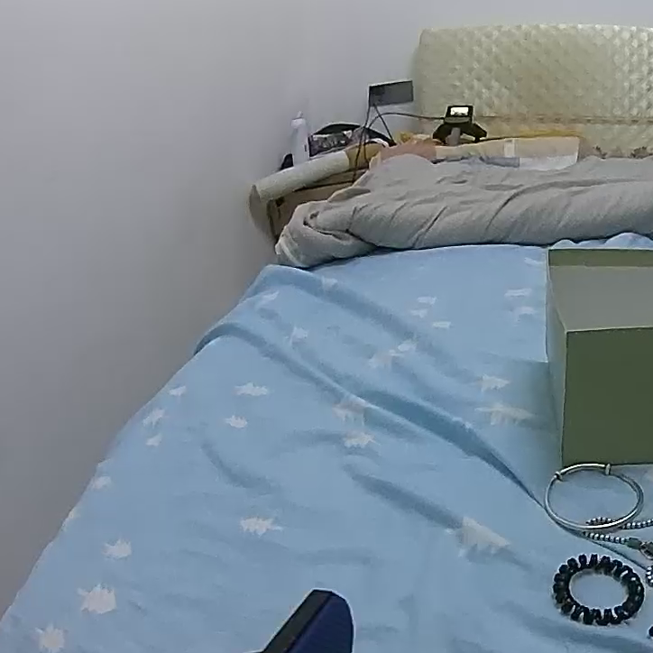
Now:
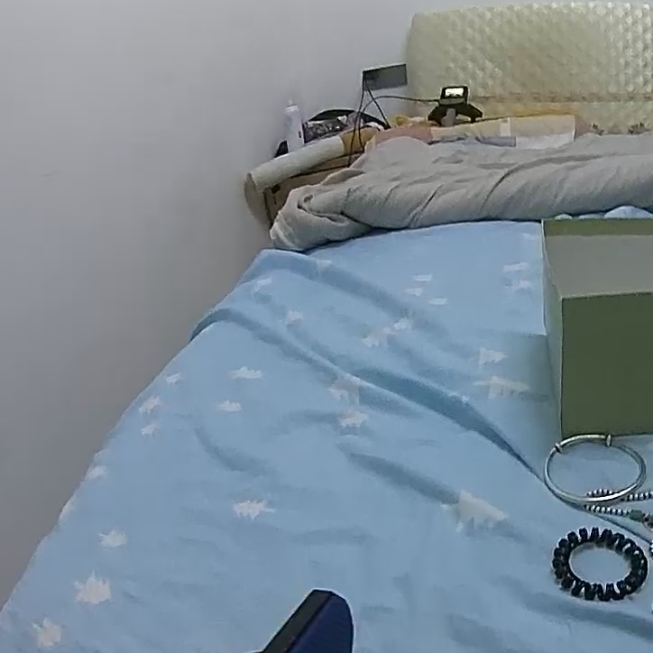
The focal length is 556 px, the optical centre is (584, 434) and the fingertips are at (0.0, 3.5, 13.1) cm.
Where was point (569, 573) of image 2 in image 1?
[569, 598]
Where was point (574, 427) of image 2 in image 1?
[574, 455]
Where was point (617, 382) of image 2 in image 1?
[618, 413]
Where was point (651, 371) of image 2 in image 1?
[651, 403]
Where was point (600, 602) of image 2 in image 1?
[598, 626]
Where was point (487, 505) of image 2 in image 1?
[490, 532]
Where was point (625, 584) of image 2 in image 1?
[622, 609]
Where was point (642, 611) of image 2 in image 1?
[638, 636]
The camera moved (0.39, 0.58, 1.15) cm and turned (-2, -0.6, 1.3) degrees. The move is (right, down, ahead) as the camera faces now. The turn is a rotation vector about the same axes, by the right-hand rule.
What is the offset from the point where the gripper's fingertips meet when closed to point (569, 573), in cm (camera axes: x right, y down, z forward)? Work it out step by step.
Same point in image 1: (569, 598)
Lens distortion: small
With the camera's turn undone = (569, 598) rotated by (2, 0.6, -1.3) degrees = (578, 577)
Parallax in x = 578 - 569 = 9 px, too small to triangulate
Depth by eye ~ 28.5 cm
Right of the camera ~ -0.8 cm
Down from the camera ~ 7.3 cm
From the fingertips = (right, down, depth) - fingertips = (-0.8, 7.3, 28.5) - (0.0, 3.5, 13.1) = (-0.8, 3.8, 15.4) cm
Would the fingertips close on that exact spot? no
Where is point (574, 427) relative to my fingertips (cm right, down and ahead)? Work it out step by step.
Same point in image 1: (574, 455)
Lens distortion: small
With the camera's turn undone = (574, 455) rotated by (2, 0.6, -1.3) degrees = (580, 436)
Parallax in y = 436 - 427 = 9 px, too small to triangulate
Depth by eye ~ 38.2 cm
Right of the camera = (x - centre x) * depth / focal length = (574 - 584) * 38.2 / 556 = -0.7 cm
Down from the camera = (y - centre y) * depth / focal length = (427 - 434) * 38.2 / 556 = -0.5 cm
From the fingertips = (right, down, depth) - fingertips = (-0.7, -0.5, 38.2) - (0.0, 3.5, 13.1) = (-0.7, -4.0, 25.1) cm
Would the fingertips close on that exact spot? no
